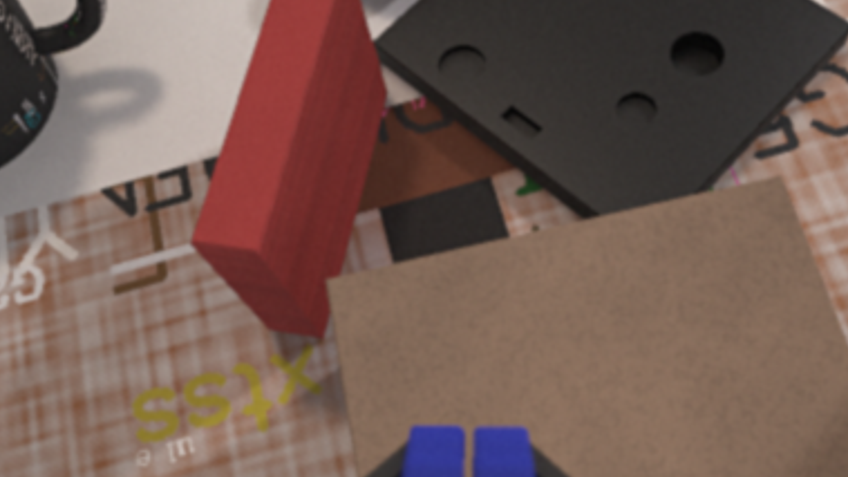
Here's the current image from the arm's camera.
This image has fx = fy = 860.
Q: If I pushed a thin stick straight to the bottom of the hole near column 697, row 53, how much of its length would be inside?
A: 0.9 cm.
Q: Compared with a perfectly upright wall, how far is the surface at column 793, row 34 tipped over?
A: 90 degrees.
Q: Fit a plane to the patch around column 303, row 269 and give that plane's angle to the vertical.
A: 0 degrees.
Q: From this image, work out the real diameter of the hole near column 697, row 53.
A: 1.8 cm.
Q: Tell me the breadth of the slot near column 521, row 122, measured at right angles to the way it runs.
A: 0.6 cm.
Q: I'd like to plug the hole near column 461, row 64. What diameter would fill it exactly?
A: 1.7 cm.
